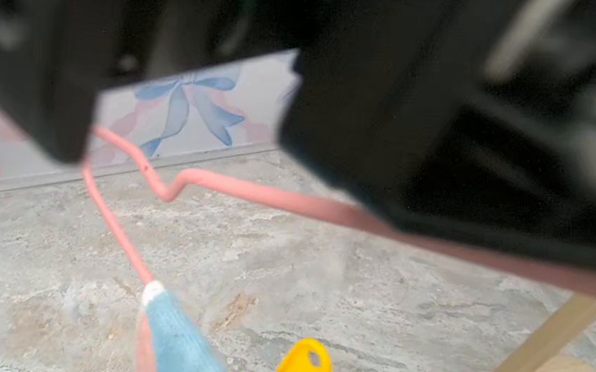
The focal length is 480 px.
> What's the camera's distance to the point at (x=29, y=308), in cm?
I'd estimate 39.4 centimeters.
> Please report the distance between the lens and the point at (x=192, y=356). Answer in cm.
15.7 centimeters, roughly.
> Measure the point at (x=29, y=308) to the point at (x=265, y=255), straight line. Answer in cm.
About 23.3 centimeters apart.
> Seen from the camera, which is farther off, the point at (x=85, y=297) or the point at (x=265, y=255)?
I think the point at (x=265, y=255).
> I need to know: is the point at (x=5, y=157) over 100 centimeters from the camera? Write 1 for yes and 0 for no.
0
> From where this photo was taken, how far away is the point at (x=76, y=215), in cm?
Close to 47.9 centimeters.
